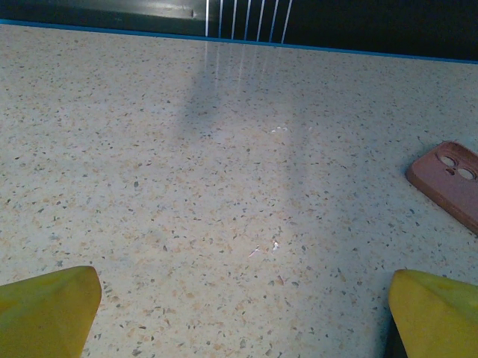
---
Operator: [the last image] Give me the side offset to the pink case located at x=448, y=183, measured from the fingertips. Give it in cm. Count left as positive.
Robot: -17.5
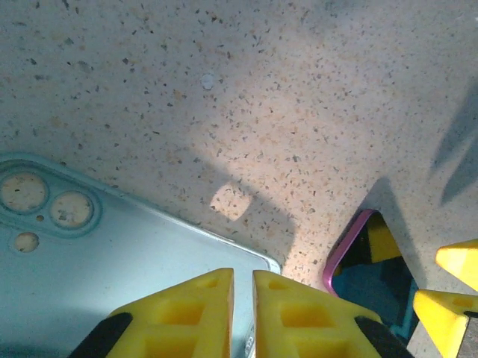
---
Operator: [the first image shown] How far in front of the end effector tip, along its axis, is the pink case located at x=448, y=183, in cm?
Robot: 15.3
